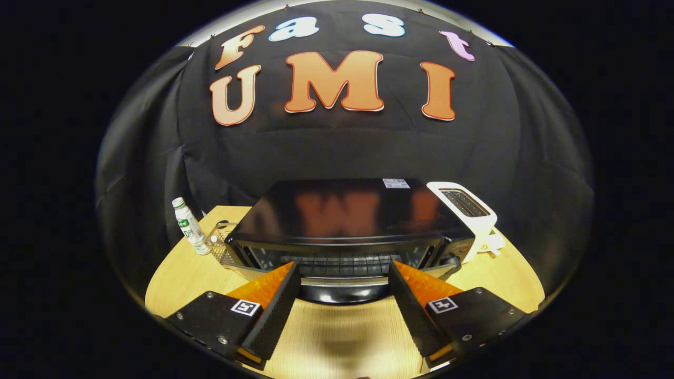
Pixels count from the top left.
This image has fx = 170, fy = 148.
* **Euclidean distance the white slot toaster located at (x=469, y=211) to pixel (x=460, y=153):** 16.4 inches
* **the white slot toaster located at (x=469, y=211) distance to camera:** 11.6 inches
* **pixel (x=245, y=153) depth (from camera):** 24.6 inches
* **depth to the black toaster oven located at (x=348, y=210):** 8.7 inches
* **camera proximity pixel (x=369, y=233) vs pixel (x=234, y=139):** Pixel (x=369, y=233)
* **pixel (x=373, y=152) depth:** 23.4 inches
